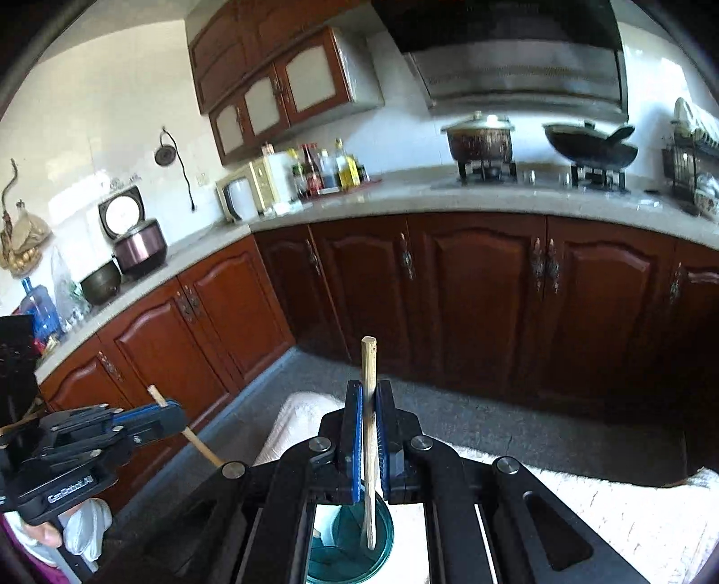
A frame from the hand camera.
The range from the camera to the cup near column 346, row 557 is 20.2 centimeters.
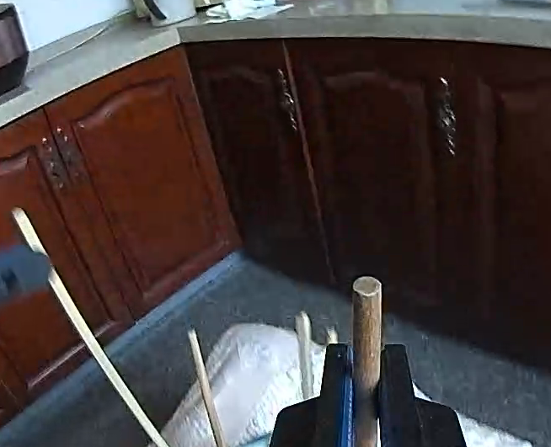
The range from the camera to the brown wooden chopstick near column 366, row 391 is 10.6 centimeters.
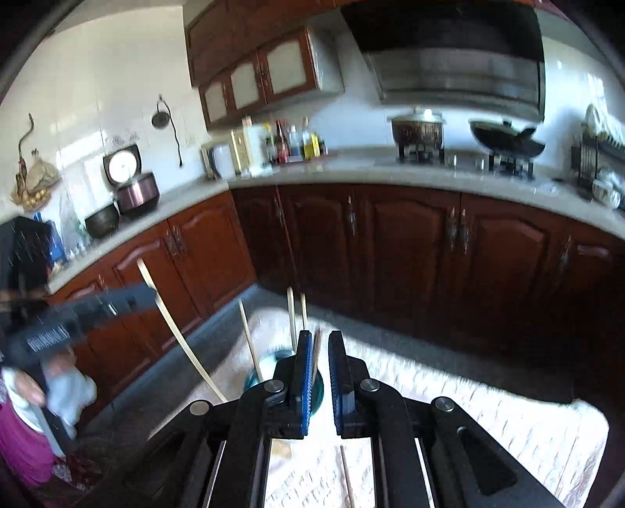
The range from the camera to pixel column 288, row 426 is 6.4 centimeters.
